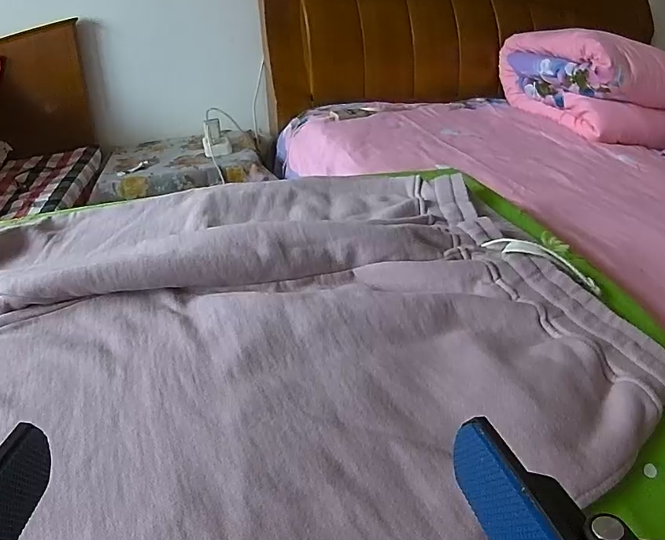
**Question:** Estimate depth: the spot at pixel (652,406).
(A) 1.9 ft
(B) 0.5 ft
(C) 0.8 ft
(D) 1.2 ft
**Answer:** (C)

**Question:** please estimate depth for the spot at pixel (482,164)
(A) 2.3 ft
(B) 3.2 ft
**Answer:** (B)

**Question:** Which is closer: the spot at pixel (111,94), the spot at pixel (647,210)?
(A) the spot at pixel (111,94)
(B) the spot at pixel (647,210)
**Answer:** (B)

